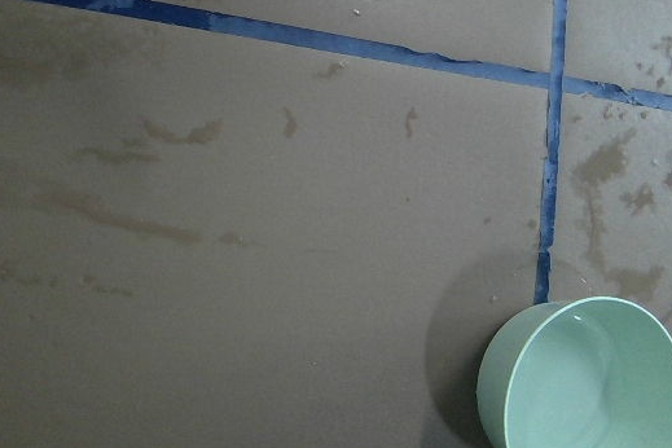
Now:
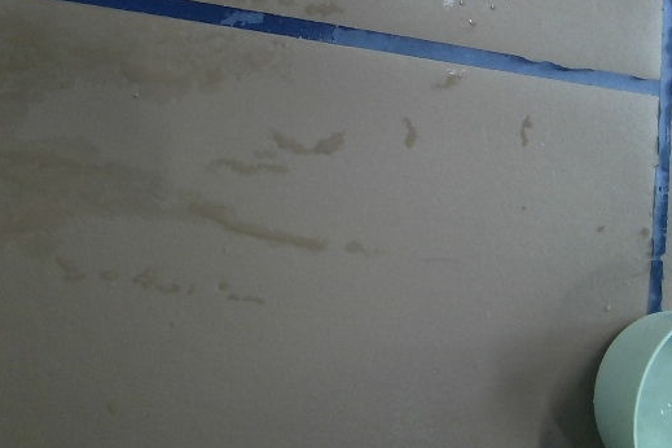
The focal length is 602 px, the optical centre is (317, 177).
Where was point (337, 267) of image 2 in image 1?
[211, 258]
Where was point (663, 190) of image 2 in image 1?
[551, 183]
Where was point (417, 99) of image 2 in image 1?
[298, 88]
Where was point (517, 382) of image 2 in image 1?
[399, 373]
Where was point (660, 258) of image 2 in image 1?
[548, 250]
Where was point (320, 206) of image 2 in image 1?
[193, 196]
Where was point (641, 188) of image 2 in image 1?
[528, 180]
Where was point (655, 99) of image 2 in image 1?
[545, 91]
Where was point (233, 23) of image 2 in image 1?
[100, 8]
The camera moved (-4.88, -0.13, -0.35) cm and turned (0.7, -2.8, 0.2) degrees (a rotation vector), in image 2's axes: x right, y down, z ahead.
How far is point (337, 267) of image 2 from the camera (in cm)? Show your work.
Match in image 1: (211, 258)
Lens distortion: small
Corrected for the turn = (211, 258) rotated by (-0.7, 2.8, -0.2) degrees = (241, 265)
Parallax in x = 241 - 337 = -96 px
Pixels from centre = 241 - 317 = -76 px
Depth = (focal length × move right - pixels from centre × move ahead) / parallax = (602 × (-4.88) - (-76) × (-0.35)) / (-96) = (-2937.76 - 26.6) / (-96) = -2964.36 / (-96) = 30.9 cm
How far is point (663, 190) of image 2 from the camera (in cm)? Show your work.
Match in image 1: (551, 183)
Lens distortion: small
Corrected for the turn = (551, 183) rotated by (-0.7, 2.8, -0.2) degrees = (586, 190)
Parallax in x = 586 - 663 = -77 px
Pixels from centre = 586 - 317 = 269 px
Depth = (focal length × move right - pixels from centre × move ahead) / parallax = (602 × (-4.88) - 269 × (-0.35)) / (-77) = (-2937.76 - (-94.15)) / (-77) = -2843.61 / (-77) = 36.9 cm
